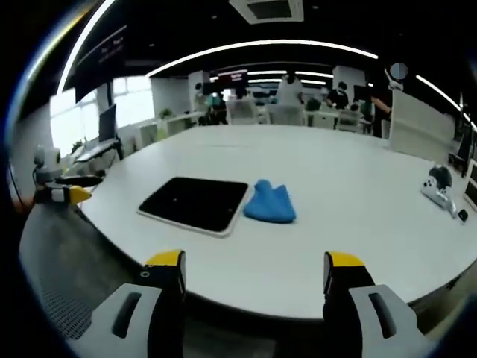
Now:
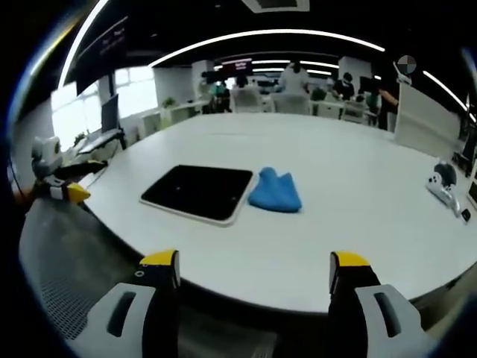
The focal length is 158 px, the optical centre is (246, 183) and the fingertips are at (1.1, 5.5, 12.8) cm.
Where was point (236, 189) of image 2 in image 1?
[232, 200]
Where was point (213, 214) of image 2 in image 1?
[210, 225]
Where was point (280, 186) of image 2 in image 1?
[276, 197]
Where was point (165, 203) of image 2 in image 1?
[162, 214]
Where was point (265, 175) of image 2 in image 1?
[260, 188]
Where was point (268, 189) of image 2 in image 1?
[264, 201]
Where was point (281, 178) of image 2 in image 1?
[276, 190]
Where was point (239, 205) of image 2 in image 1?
[235, 216]
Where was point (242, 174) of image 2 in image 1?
[238, 186]
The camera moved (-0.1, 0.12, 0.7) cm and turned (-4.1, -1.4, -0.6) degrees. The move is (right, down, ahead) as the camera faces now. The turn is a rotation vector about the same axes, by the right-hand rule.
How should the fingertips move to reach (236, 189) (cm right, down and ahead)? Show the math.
In image 1: (232, 200)
Lens distortion: small
Corrected for the turn = (232, 200) rotated by (4.1, 1.4, 0.6) degrees = (236, 188)
Disparity in y = 188 - 189 = -1 px, too small to triangulate
Depth by eye ~ 30.3 cm
Right of the camera = (x - centre x) * depth / focal length = (236 - 246) * 30.3 / 158 = -1.9 cm
Down from the camera = (y - centre y) * depth / focal length = (189 - 183) * 30.3 / 158 = 1.2 cm
From the fingertips = (right, down, depth) - fingertips = (-1.9, 1.2, 30.3) - (1.1, 5.5, 12.8) = (-3.0, -4.3, 17.5) cm
Between the fingers? no
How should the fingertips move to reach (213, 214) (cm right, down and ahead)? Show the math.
In image 1: (210, 225)
Lens distortion: small
Corrected for the turn = (210, 225) rotated by (4.1, 1.4, 0.6) degrees = (214, 213)
Disparity in x = 214 - 213 = 1 px, too small to triangulate
Depth by eye ~ 24.7 cm
Right of the camera ~ -5.3 cm
Down from the camera ~ 5.1 cm
From the fingertips = (right, down, depth) - fingertips = (-5.3, 5.1, 24.7) - (1.1, 5.5, 12.8) = (-6.4, -0.4, 11.9) cm
Between the fingers? no
